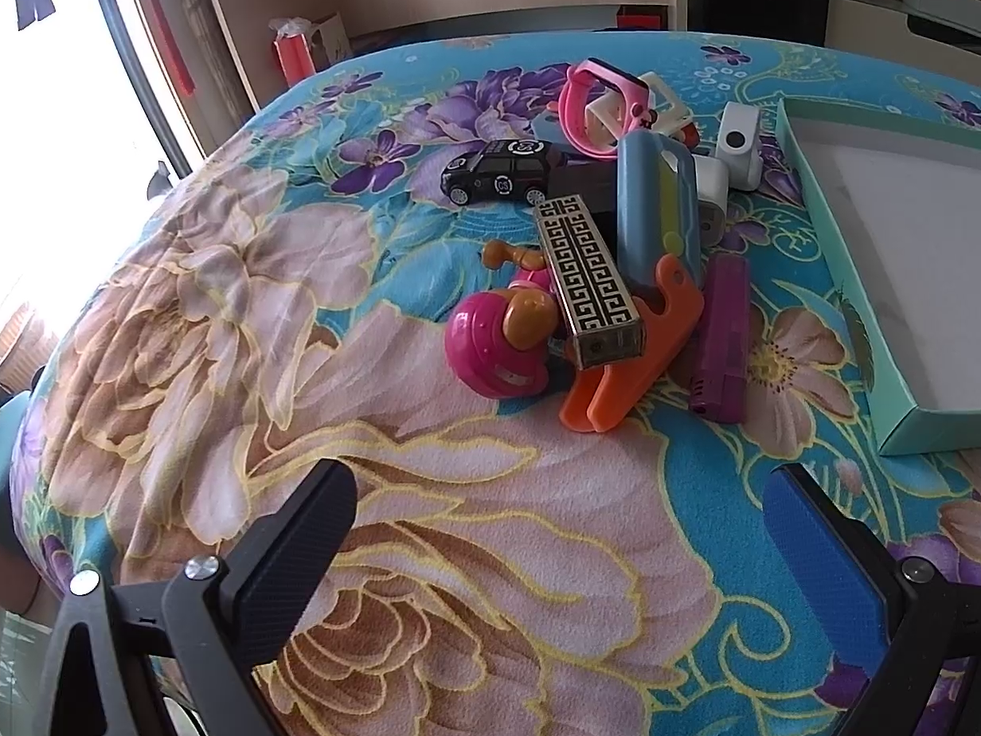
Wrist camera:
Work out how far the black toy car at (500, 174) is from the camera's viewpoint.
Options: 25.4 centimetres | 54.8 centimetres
25.4 centimetres
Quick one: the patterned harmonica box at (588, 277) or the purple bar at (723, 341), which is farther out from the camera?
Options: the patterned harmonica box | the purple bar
the purple bar
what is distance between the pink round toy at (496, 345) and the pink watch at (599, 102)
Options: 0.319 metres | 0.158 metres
0.158 metres
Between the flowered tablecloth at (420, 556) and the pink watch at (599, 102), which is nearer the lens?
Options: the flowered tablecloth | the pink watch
the flowered tablecloth
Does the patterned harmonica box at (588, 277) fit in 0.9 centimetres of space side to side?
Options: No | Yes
No
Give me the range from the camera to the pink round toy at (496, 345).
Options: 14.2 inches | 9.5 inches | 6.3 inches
6.3 inches
